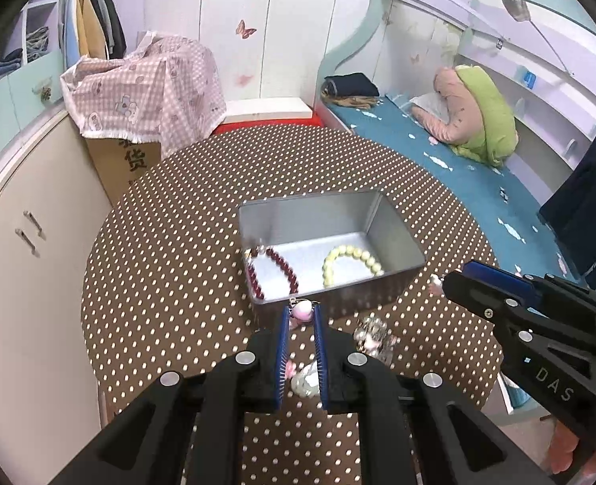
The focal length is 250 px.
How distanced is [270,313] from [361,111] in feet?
4.856

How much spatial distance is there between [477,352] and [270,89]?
1.708m

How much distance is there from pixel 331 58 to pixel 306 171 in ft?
4.779

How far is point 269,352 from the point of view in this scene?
0.280 ft

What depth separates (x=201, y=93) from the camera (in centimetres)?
93.3

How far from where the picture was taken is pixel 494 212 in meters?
0.846

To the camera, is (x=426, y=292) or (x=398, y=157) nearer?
(x=426, y=292)

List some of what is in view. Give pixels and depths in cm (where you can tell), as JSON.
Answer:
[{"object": "pale yellow-green bead bracelet", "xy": [352, 258]}, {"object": "open grey metal tin", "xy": [402, 238], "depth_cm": 21.7}, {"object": "dark red bead bracelet", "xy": [286, 268]}, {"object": "small pink charm", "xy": [301, 312], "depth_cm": 12.0}, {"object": "pale greenish trinket", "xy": [304, 383], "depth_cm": 17.2}]

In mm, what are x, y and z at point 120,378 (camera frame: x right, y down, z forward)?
(-163, 122, 156)

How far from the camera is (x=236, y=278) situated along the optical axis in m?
0.238

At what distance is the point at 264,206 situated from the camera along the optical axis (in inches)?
8.44

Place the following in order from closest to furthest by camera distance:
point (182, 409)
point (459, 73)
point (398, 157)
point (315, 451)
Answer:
point (182, 409) < point (315, 451) < point (398, 157) < point (459, 73)

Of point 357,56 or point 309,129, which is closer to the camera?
point 309,129

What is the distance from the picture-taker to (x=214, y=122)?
1.156 meters

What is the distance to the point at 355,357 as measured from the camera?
0.078 m

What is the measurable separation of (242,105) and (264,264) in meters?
1.420

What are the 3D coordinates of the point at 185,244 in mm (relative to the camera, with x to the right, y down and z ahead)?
(-127, 1, 259)

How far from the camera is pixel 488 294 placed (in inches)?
3.95
